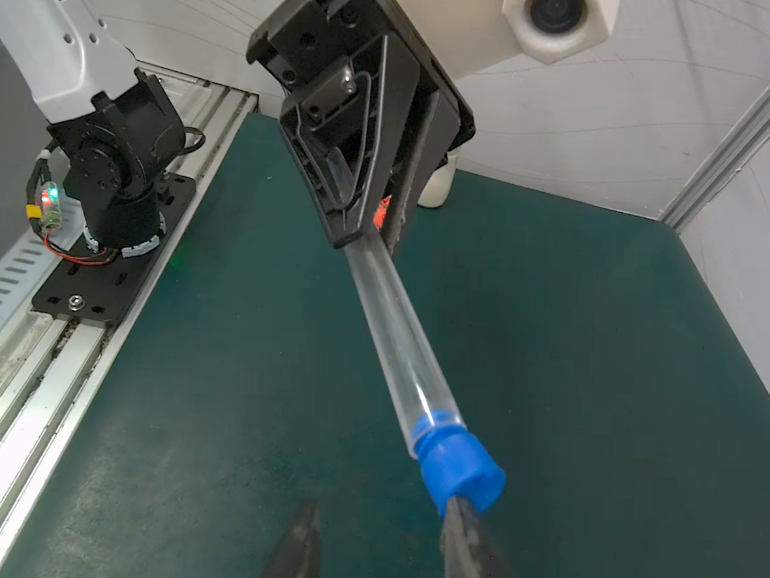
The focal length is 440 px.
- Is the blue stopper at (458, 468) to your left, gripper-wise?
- no
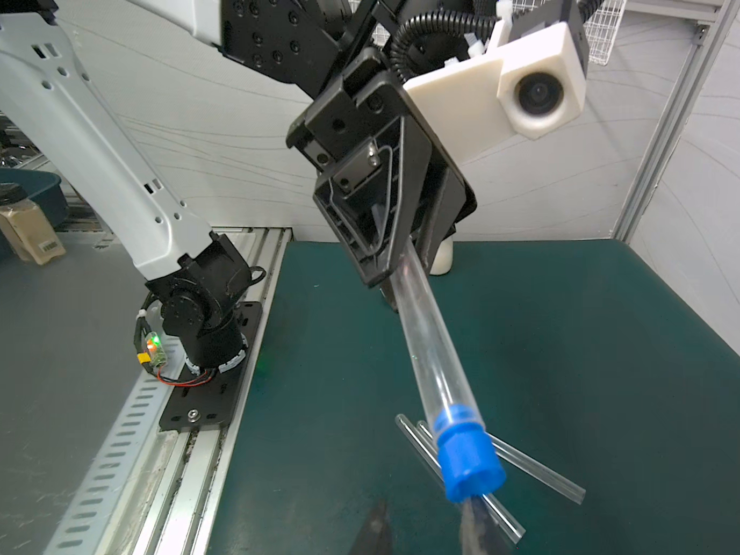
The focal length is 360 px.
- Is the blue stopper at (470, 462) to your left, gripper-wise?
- no
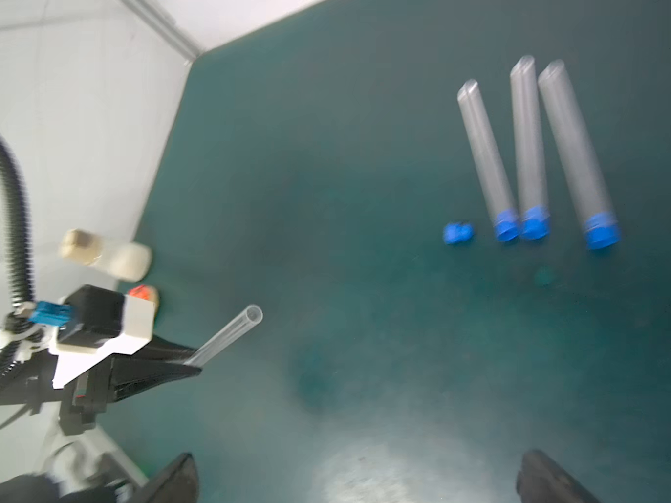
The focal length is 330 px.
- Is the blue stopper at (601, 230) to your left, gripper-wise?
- no
